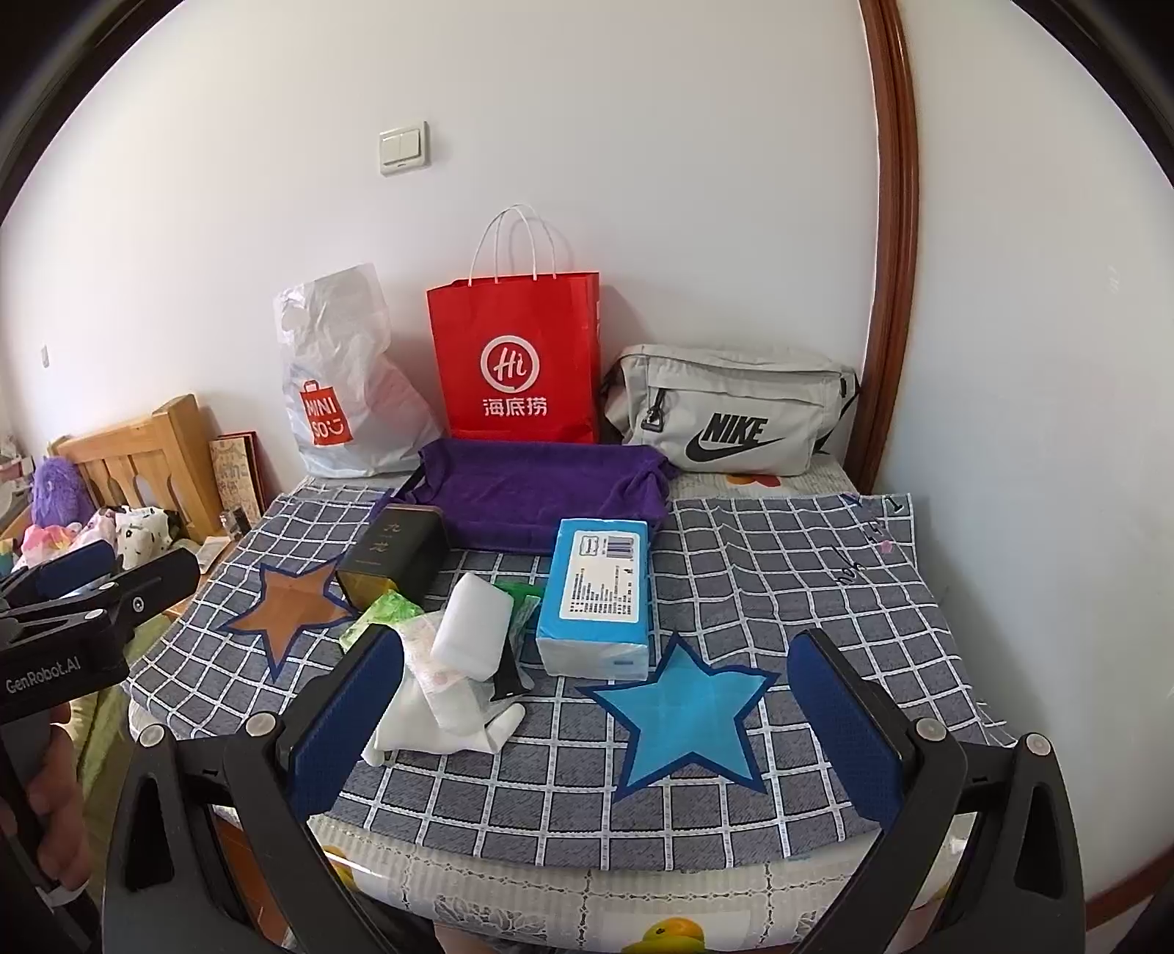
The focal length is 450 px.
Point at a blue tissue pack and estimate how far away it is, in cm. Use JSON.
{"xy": [593, 621], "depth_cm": 35.4}
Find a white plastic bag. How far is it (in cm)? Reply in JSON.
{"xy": [360, 419], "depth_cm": 57.4}
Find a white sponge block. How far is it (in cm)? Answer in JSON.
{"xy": [470, 637], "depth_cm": 33.2}
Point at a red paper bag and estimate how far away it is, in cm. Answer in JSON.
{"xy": [515, 339], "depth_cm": 58.8}
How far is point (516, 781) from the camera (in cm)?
28.9
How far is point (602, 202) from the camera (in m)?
0.585
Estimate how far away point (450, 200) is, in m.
0.581
